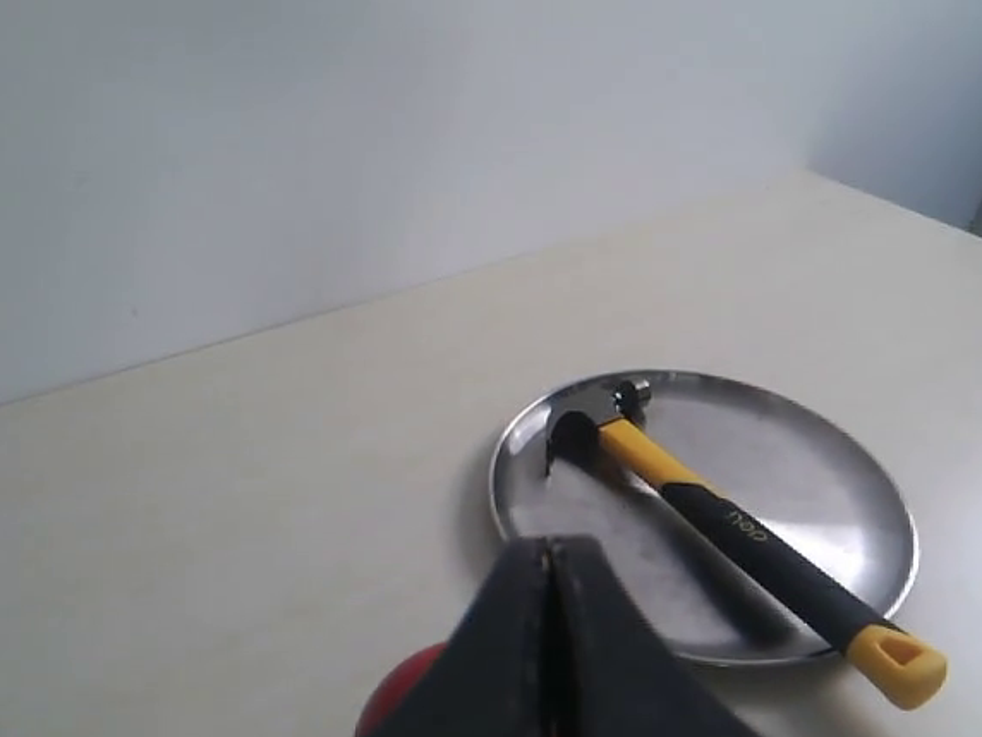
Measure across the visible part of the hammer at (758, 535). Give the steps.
Physical size ≈ 27.1 cm
Edges: (558, 400), (945, 661)
Size in the image = √((945 - 558)² + (661 - 400)²) = 467 px
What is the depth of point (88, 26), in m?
0.488
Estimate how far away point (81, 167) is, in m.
0.527
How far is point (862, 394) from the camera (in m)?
0.634
